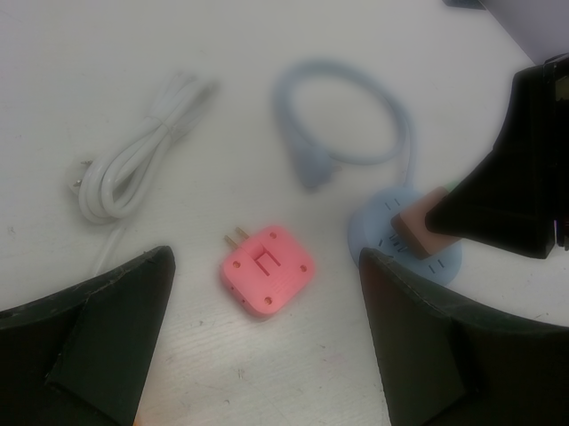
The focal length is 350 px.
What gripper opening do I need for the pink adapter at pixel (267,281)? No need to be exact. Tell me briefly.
I'd estimate 7 cm.
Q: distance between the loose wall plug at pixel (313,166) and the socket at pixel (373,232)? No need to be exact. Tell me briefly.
Looks like 8 cm.
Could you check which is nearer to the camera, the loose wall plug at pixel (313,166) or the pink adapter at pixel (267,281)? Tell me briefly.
The pink adapter is closer to the camera.
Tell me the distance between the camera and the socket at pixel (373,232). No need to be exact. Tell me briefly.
Depth: 30 cm.
